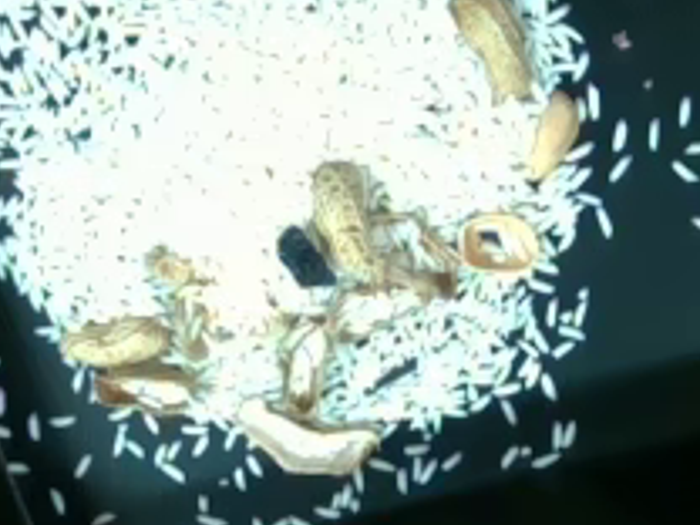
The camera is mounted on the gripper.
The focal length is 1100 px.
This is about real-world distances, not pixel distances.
**Question:** Please determine how far apart the point at (469, 132) and the point at (260, 264) are. Use a full sentence.
**Answer:** The distance of the point at (469, 132) from the point at (260, 264) is about 5.5 cm.

**Question:** Estimate the camera's range to the point at (153, 368). Use a full sentence.
**Answer:** The point at (153, 368) appears at a camera distance of 25.9 cm.

**Question:** Check whether the distance from the camera to the point at (247, 348) exceeds 10 cm. Reply YES or NO.
**Answer:** YES

**Question:** What's the range from the camera to the point at (260, 264)? Use a full sentence.
**Answer:** The range from the camera to the point at (260, 264) is 25.1 cm.

**Question:** Find the depth of the point at (264, 466). Use a full sentence.
**Answer:** The point at (264, 466) appears at a camera distance of 26.4 cm.

**Question:** Distance of the point at (469, 132) from the lens? Use a full sentence.
**Answer:** Measured from the camera, the point at (469, 132) is 24.3 cm away.

